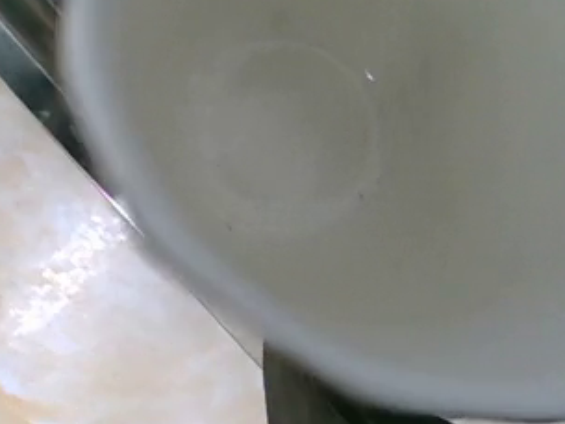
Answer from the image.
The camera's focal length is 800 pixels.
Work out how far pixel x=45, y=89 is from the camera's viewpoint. 7.5 in
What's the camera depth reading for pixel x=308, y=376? 4.6 in
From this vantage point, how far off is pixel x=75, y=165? 7.9 in
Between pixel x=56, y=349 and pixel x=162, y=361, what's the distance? 1.2 in
